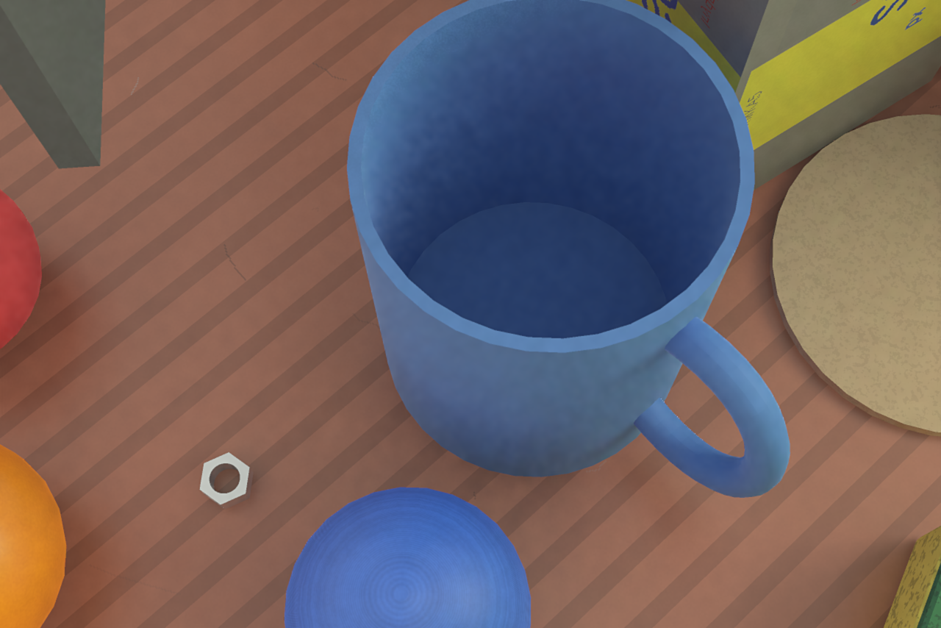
The camera sees the surface at (x=311, y=202) at a depth of 39.3 centimetres.
The mug located at (x=559, y=235) sits 38.4 centimetres from the camera.
The depth of the nut located at (x=217, y=468) is 36.0 centimetres.
In this image, the surface at (x=506, y=275) is behind the surface at (x=500, y=604) by roughly 7.9 centimetres.
Comparing the surface at (x=574, y=266) and the surface at (x=621, y=106), the more distant object is the surface at (x=574, y=266).
A string stretched from the mug located at (x=559, y=235) to the nut located at (x=217, y=468) would measure 12.0 centimetres.
The surface at (x=856, y=85) is at a depth of 36.2 centimetres.
From where the picture was taken, the surface at (x=412, y=435) is about 36.8 centimetres away.
